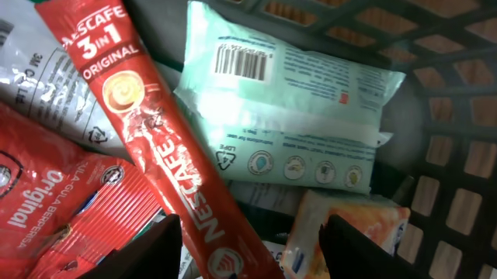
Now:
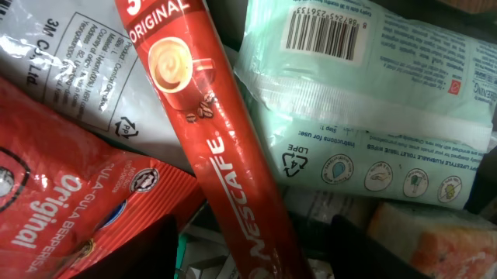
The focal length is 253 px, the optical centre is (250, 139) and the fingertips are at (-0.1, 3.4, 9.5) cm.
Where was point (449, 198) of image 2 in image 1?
[353, 183]
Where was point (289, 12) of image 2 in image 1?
[215, 47]
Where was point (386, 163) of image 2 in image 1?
[299, 156]
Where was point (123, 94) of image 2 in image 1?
[94, 109]
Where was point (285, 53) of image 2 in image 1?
[214, 76]
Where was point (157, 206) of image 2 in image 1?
[123, 196]
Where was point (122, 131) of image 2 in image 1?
[94, 138]
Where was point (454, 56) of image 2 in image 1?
[341, 76]
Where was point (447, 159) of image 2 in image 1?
[348, 153]
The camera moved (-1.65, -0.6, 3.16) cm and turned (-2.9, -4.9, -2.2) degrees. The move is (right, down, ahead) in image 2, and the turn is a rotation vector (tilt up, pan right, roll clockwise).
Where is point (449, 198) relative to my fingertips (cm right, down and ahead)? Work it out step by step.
In image 1: (353, 183)
Lens distortion: small
Without the rotation = (353, 183) rotated by (2.9, 4.9, 2.2) degrees = (377, 176)
Disparity in x = 377 - 449 = -72 px
Pixels from centre = 377 - 250 = 127 px
Depth = (focal length × move right - pixels from centre × move ahead) / disparity = (253 × (-1.65) - 127 × 3.16) / (-72) = (-417.45 - 401.32) / (-72) = -818.77 / (-72) = 11.4 cm
Right of the camera = (x - centre x) × depth / focal length = (449 - 250) × 11.4 / 253 = 9.0 cm
Down from the camera = (y - centre y) × depth / focal length = (198 - 139) × 11.4 / 253 = 2.7 cm
From the fingertips = (right, down, depth) - fingertips = (9.0, 2.7, 11.4) - (-0.1, 3.4, 9.5) = (9.1, -0.7, 1.9) cm
Is that point where the fingertips would close? no
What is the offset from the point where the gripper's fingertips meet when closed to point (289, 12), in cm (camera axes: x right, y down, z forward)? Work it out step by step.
In image 1: (215, 47)
Lens distortion: small
Without the rotation = (215, 47) rotated by (2.9, 4.9, 2.2) degrees = (240, 32)
Disparity in x = 240 - 289 = -49 px
Pixels from centre = 240 - 250 = -10 px
Depth = (focal length × move right - pixels from centre × move ahead) / disparity = (253 × (-1.65) - (-10) × 3.16) / (-49) = (-417.45 - (-31.6)) / (-49) = -385.85 / (-49) = 7.9 cm
Right of the camera = (x - centre x) × depth / focal length = (289 - 250) × 7.9 / 253 = 1.2 cm
Down from the camera = (y - centre y) × depth / focal length = (12 - 139) × 7.9 / 253 = -4.0 cm
From the fingertips = (right, down, depth) - fingertips = (1.2, -4.0, 7.9) - (-0.1, 3.4, 9.5) = (1.3, -7.4, -1.6) cm
Is that point where the fingertips would close? no
